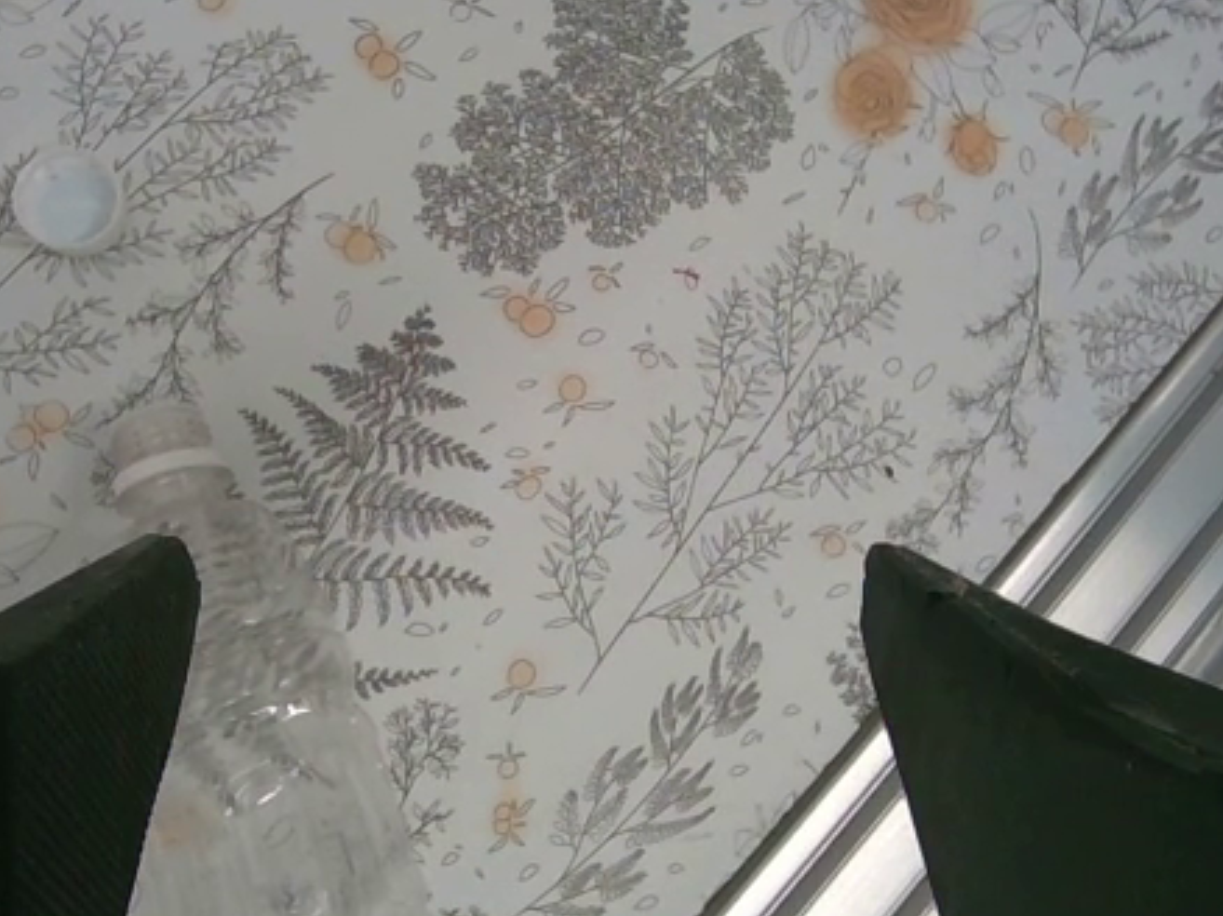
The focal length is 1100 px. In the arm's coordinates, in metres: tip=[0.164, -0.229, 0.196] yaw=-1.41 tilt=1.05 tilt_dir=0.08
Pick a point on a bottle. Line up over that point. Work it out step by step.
Bottle: at (286, 883)
Where the gripper would land: (450, 595)
Gap right in the image ≈ -0.047 m
Gap up in the image ≈ -0.083 m
Image right, in the arm's axes = (cos(yaw), sin(yaw)) = (cos(-1.41), sin(-1.41)) = (0.160, -0.987)
Image up, in the arm's axes = (-sin(yaw), cos(yaw)) = (0.987, 0.160)
Move = gap right × image right + gap up × image up = -0.047 × (0.160, -0.987) + (-0.083) × (0.987, 0.160) = (-0.089, 0.033) m
New position = tip + move = (0.164, -0.229) + (-0.089, 0.033) = (0.075, -0.196) m
Distance to move = √((-0.089)² + 0.033²) = 0.095 m
Lined up to begin with (within 0.02 m)? 0.095 ≥ 0.02, so no
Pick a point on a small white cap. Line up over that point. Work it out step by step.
Small white cap: at (68, 205)
Where the gripper would land: (450, 595)
Gap right in the image ≈ -0.119 m
Gap up in the image ≈ 0.118 m
Image right, in the arm's axes = (cos(yaw), sin(yaw)) = (cos(-1.41), sin(-1.41)) = (0.160, -0.987)
Image up, in the arm's axes = (-sin(yaw), cos(yaw)) = (0.987, 0.160)
Move = gap right × image right + gap up × image up = -0.119 × (0.160, -0.987) + 0.118 × (0.987, 0.160) = (0.097, 0.136) m
New position = tip + move = (0.164, -0.229) + (0.097, 0.136) = (0.261, -0.093) m
Distance to move = √(0.097² + 0.136²) = 0.167 m
Lined up to begin with (within 0.02 m)? 0.167 ≥ 0.02, so no
